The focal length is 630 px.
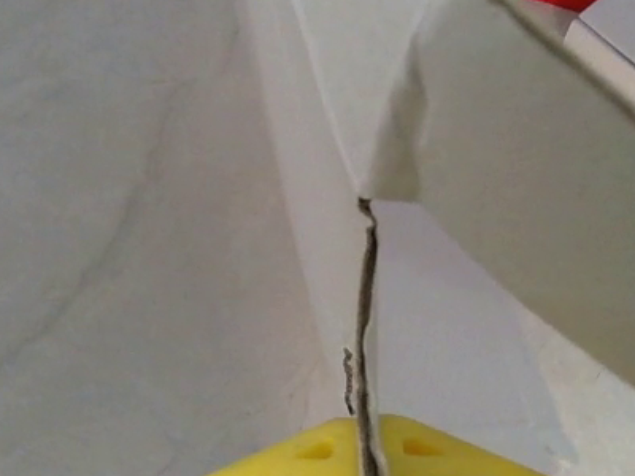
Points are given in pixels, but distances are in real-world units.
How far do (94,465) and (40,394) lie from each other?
0.165 feet

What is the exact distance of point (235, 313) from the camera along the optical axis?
361 millimetres

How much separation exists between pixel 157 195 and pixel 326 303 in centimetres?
12.6

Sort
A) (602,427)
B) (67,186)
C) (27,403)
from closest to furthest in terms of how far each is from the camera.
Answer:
(602,427) < (27,403) < (67,186)

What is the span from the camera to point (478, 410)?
13.19 inches

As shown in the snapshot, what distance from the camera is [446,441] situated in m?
0.08

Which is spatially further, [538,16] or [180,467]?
[538,16]

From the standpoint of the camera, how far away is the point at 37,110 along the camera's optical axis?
1.355ft

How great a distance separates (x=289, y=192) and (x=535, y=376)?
0.18 meters

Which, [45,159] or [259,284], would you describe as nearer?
[259,284]

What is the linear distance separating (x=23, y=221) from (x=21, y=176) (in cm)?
3.0

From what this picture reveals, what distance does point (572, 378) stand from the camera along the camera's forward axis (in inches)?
13.27

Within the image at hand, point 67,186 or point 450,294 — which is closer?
point 450,294

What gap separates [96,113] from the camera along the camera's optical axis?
16.12 inches

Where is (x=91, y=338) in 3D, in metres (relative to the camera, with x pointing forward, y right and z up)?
(0.362, -0.127, -0.057)

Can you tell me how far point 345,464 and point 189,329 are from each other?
11.63 inches

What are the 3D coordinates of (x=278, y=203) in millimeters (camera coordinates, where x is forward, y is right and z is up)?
(382, -23, 21)

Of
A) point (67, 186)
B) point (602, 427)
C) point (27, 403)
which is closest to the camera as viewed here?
point (602, 427)

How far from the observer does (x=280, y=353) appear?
353mm

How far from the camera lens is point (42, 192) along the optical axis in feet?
1.29

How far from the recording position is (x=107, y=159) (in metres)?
0.40

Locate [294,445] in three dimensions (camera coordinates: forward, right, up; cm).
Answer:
(8.1, -0.3, -2.7)

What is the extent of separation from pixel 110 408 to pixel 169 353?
0.137 feet
